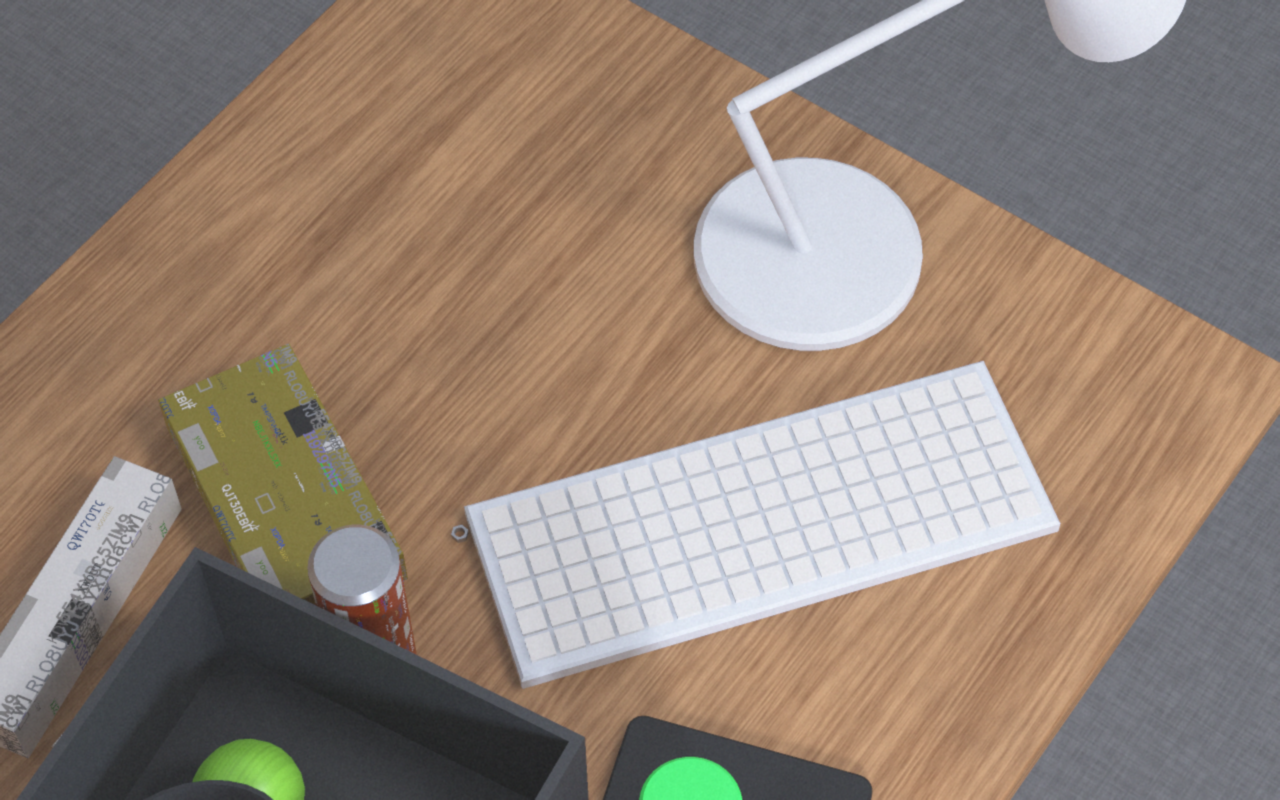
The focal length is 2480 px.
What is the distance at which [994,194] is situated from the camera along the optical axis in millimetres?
2853

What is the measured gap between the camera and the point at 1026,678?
1534 millimetres

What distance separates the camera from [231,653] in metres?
1.54

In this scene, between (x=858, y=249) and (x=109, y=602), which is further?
(x=858, y=249)

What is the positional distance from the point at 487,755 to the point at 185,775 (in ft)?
0.62

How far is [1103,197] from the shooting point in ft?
9.35

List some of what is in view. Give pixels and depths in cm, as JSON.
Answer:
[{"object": "box", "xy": [79, 597], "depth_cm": 152.1}]

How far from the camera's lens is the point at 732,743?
1.50 metres

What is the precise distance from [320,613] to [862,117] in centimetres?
161.8

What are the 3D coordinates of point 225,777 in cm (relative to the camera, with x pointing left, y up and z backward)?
(23.9, -21.7, -142.5)

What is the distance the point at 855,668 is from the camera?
5.047ft

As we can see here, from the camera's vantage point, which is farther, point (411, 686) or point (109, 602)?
point (109, 602)

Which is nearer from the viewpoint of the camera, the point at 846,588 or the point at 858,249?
the point at 846,588

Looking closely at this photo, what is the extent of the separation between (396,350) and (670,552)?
0.25m

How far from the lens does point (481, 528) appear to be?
1.58m

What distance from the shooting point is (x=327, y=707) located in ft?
5.00

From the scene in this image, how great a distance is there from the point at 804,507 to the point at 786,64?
1.46 m

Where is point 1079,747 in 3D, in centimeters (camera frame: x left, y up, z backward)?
(-44.2, -34.9, -248.9)
